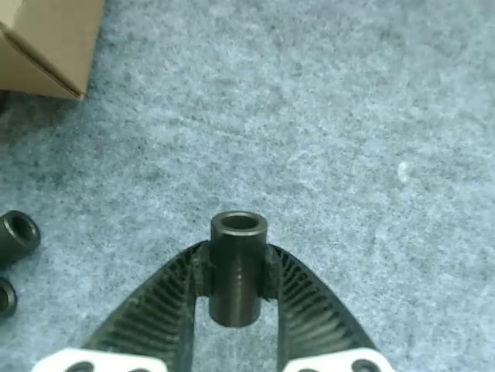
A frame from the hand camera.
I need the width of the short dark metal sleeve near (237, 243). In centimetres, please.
1.6
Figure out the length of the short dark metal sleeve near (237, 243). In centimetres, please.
3.8
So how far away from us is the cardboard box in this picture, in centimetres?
11.9
